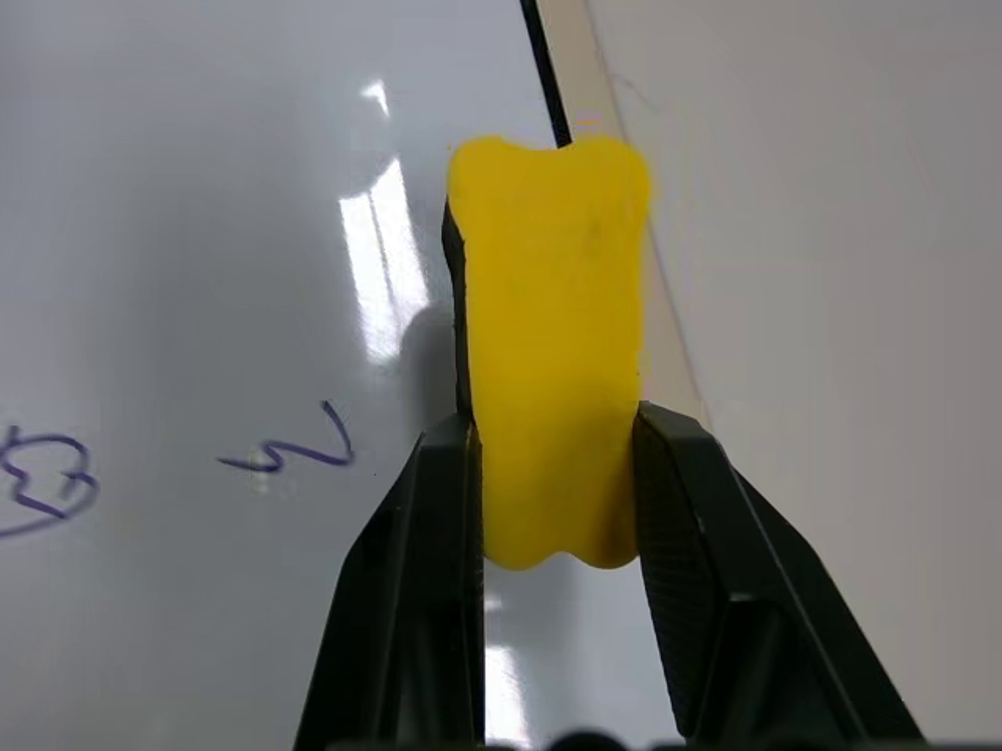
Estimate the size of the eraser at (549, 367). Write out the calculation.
Actual size ≈ 6.2 cm
Endpoints: (549, 150), (549, 556)
Size in pixels = 556 - 150 = 406 px
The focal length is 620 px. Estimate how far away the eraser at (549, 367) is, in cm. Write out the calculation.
Distance from the camera = focal length * actual size / size in pixels = 620 * 6.2 / 406 = 9.5 cm
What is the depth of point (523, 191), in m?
0.094
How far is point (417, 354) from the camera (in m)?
0.150
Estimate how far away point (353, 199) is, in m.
0.154
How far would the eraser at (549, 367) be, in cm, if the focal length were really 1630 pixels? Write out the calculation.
Distance from the camera = focal length * actual size / size in pixels = 1630 * 6.2 / 406 = 24.9 cm
